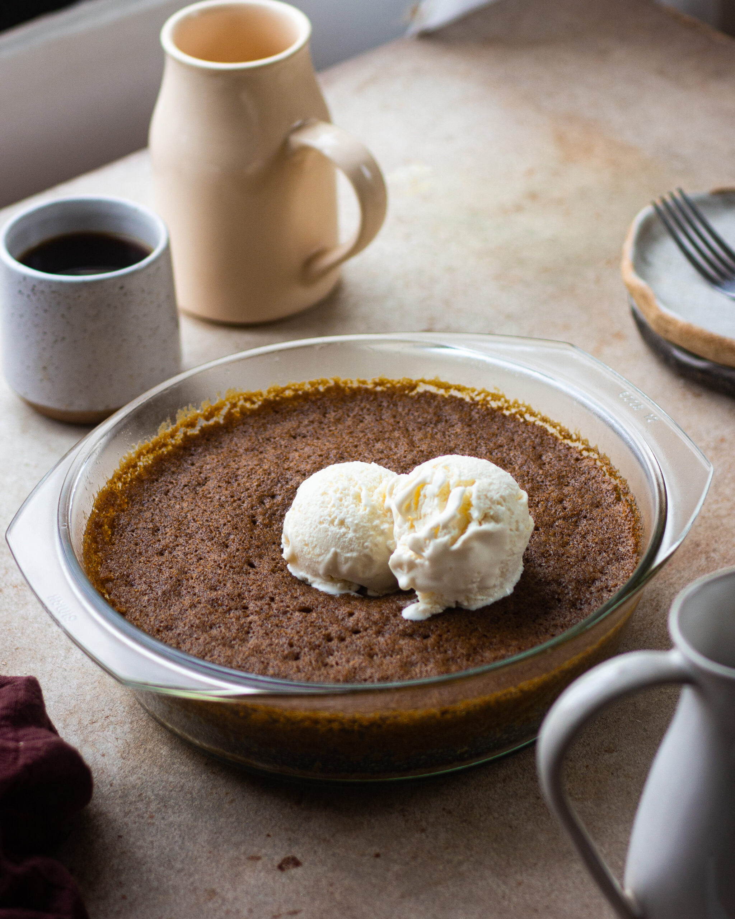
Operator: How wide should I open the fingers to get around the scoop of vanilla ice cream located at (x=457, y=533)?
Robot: 2.1 in.
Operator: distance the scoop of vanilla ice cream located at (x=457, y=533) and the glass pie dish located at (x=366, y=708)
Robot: 3.2 in.
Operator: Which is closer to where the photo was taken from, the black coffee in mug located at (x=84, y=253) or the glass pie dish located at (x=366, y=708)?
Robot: The glass pie dish.
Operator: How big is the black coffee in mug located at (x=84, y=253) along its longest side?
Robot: 2.7 in.
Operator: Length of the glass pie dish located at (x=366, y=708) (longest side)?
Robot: 9.9 in.
